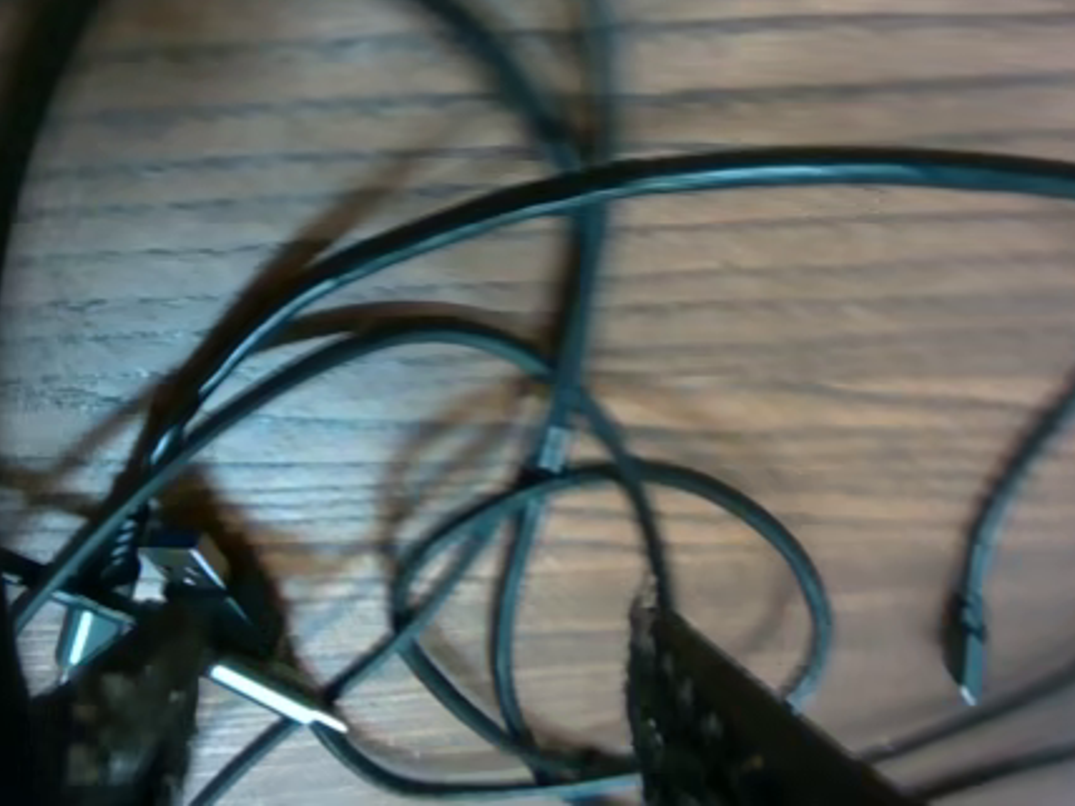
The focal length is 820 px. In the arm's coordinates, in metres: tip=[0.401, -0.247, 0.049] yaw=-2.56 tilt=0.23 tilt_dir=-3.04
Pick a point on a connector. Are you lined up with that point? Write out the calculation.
Connector: pixel (963, 618)
Spot straight below the gripper: (351, 380)
Gap right in the image ≈ 0.164 m
Gap up in the image ≈ -0.097 m
Image right, in the arm's axes = (cos(yaw), sin(yaw)) = (cos(-2.56), sin(-2.56)) = (-0.836, -0.549)
Image up, in the arm's axes = (-sin(yaw), cos(yaw)) = (0.549, -0.836)
Move = gap right × image right + gap up × image up = 0.164 × (-0.836, -0.549) + (-0.097) × (0.549, -0.836) = (-0.190, -0.009) m
Target = tip + move = (0.401, -0.247) + (-0.190, -0.009) = (0.211, -0.256) m
Length of the move = √((-0.190)² + (-0.009)²) = 0.190 m
Lined up (within 0.02 m)? 0.190 ≥ 0.02, so no
